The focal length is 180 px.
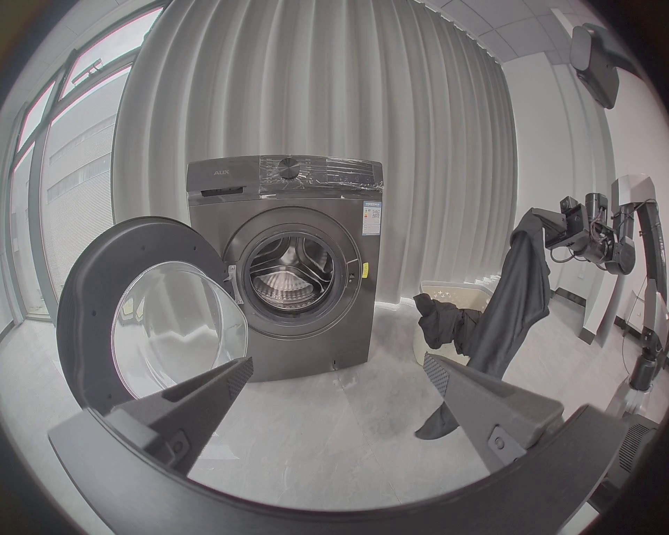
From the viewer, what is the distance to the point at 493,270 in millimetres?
1714

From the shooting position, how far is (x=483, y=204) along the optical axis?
4.312 ft

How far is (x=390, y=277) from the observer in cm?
123.5

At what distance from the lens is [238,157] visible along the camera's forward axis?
0.405 metres

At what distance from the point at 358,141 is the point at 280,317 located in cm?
99.2

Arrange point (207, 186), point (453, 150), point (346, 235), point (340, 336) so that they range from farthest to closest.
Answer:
point (453, 150) > point (340, 336) > point (346, 235) > point (207, 186)

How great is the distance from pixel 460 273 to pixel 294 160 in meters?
1.673

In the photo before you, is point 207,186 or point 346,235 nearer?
point 207,186

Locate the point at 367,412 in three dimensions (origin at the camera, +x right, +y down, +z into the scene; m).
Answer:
(0.122, 0.537, 0.546)

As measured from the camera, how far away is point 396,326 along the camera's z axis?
1.057 meters

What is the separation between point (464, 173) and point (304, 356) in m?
1.625

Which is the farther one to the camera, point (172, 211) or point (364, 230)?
point (172, 211)

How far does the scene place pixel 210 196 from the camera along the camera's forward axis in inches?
16.21

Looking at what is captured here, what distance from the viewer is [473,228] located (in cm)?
132.7

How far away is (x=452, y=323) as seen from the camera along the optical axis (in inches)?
22.79

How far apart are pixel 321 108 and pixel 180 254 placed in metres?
0.987

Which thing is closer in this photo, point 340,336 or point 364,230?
point 364,230

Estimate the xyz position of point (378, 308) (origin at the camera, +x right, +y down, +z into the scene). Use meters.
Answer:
(0.319, 0.302, 1.272)

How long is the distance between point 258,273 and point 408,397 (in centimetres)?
84.6

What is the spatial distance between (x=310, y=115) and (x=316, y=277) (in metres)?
0.835

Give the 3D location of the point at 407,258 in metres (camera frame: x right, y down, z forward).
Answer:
(0.524, -0.056, 1.246)

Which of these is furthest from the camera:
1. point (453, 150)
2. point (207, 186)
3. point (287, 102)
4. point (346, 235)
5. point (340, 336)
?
point (453, 150)

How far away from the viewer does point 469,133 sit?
1065mm
